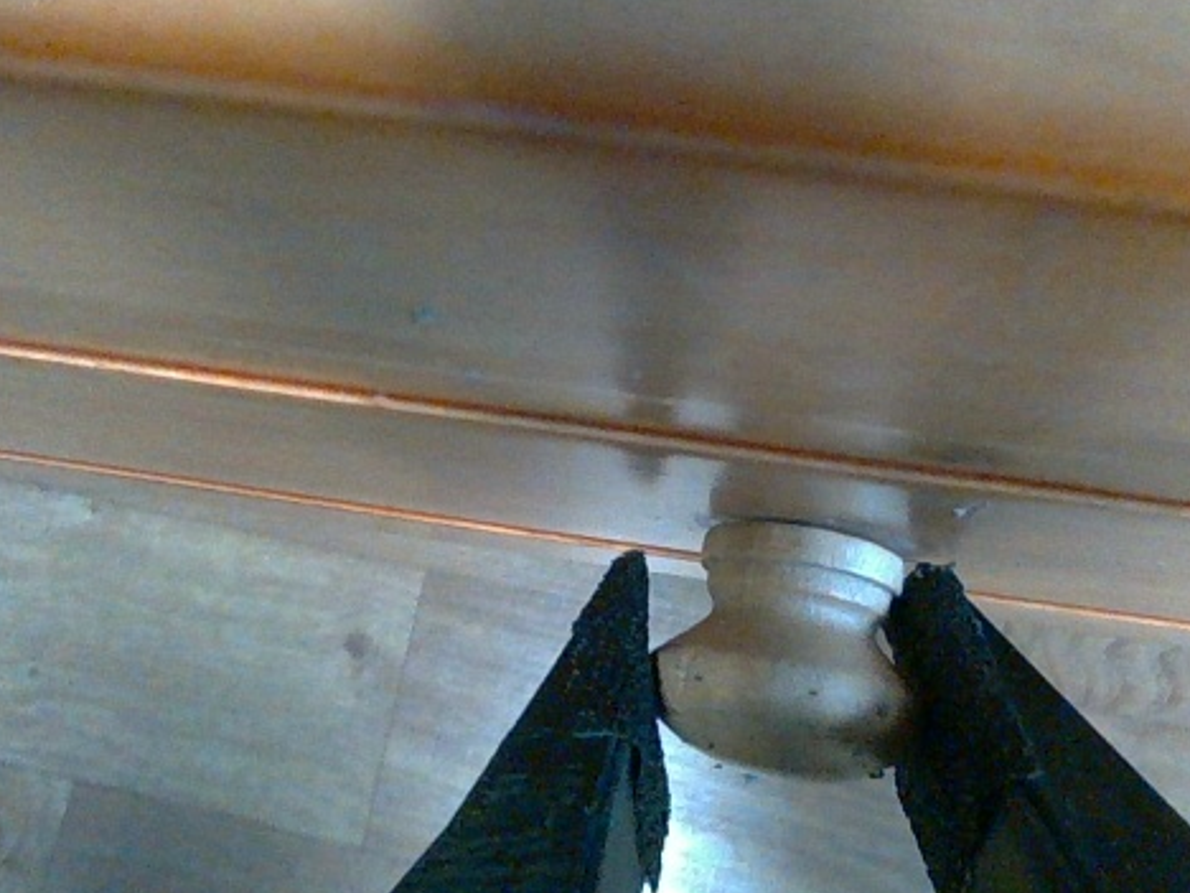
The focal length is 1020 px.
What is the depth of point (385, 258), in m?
0.06
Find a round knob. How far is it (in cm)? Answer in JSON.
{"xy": [779, 683], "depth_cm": 8.2}
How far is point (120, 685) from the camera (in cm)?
41.5
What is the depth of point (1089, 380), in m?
0.06
